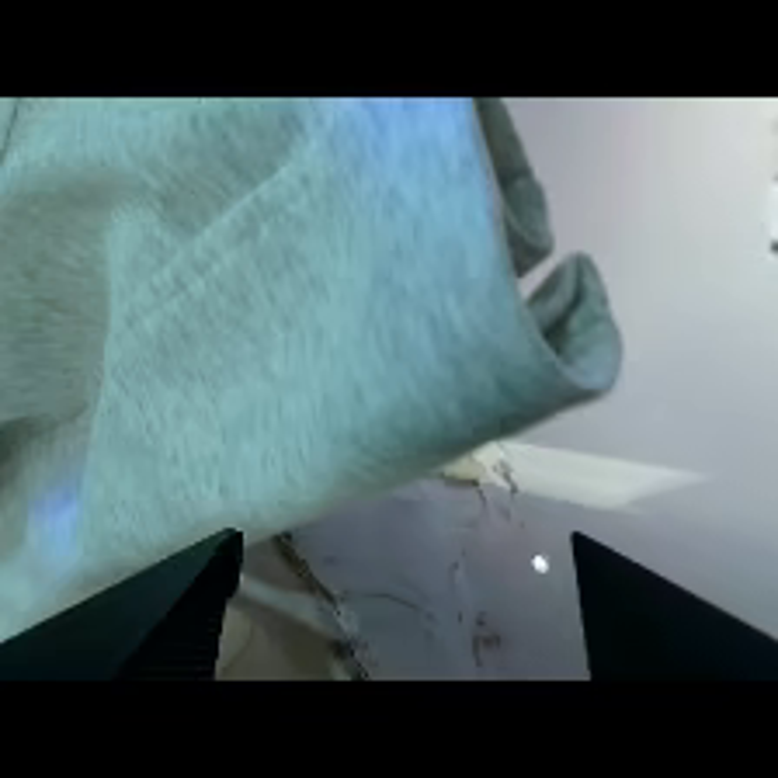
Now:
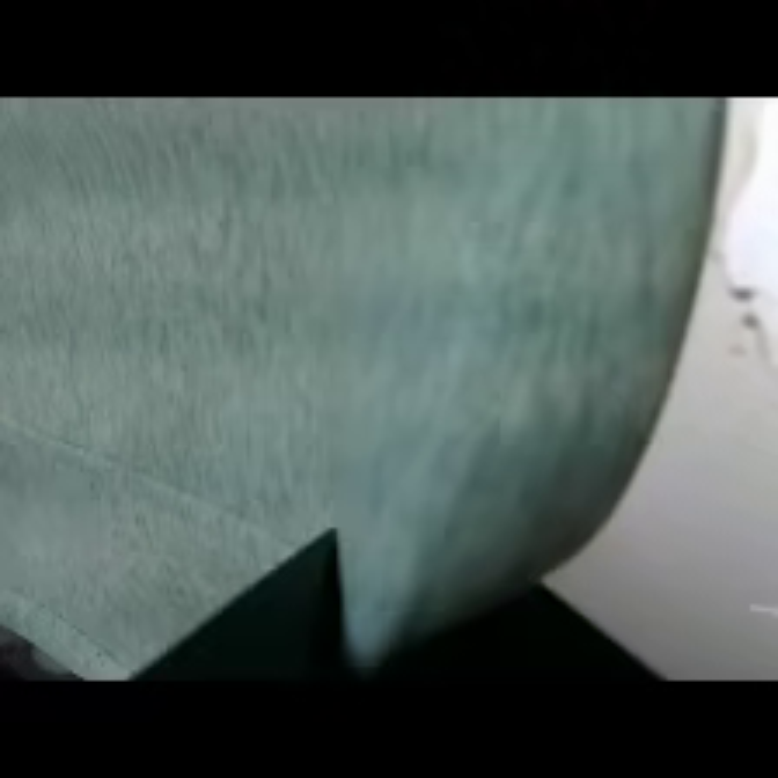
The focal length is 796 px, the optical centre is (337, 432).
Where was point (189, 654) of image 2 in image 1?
on the gripper
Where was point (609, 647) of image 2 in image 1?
on the gripper
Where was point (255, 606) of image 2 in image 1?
on the gripper
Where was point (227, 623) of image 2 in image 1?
on the gripper
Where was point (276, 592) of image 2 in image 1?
on the gripper
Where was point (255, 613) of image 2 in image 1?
on the gripper
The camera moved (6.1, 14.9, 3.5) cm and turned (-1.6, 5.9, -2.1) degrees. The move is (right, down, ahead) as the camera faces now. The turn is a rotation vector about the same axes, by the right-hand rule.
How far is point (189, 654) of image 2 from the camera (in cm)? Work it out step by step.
Same point in image 1: it moves with the camera, so can't triangulate
Depth by eye ~ 11.0 cm
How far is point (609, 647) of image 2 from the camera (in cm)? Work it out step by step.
Same point in image 1: it moves with the camera, so can't triangulate
Depth by eye ~ 11.4 cm
